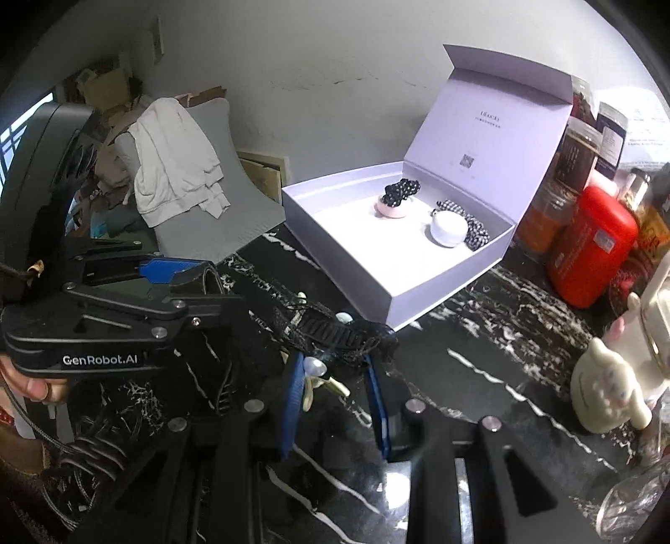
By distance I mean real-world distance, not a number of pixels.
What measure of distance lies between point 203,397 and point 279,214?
0.800 m

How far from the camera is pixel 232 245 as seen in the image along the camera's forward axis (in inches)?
30.81

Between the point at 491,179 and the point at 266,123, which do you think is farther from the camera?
the point at 266,123

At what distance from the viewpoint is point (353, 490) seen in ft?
0.479

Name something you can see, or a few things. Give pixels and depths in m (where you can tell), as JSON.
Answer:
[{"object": "lace clip", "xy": [330, 331]}, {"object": "glass", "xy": [628, 502]}, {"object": "white cloth", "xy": [176, 168], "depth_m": 0.659}]

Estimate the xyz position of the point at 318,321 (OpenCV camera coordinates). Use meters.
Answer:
(-0.007, 0.016, 0.127)

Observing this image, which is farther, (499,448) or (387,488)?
(387,488)

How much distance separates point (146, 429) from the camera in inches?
6.54

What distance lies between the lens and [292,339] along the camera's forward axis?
0.122 m

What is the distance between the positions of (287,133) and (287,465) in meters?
0.903

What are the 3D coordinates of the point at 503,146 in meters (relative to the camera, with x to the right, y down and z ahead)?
(0.239, -0.200, 0.261)

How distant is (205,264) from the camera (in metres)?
0.154

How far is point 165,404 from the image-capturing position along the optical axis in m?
0.186

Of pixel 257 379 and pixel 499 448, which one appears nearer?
pixel 499 448

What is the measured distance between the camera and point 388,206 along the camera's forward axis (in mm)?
349

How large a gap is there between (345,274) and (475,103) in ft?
1.157

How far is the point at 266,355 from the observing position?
225 millimetres

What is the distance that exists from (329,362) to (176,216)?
0.840m
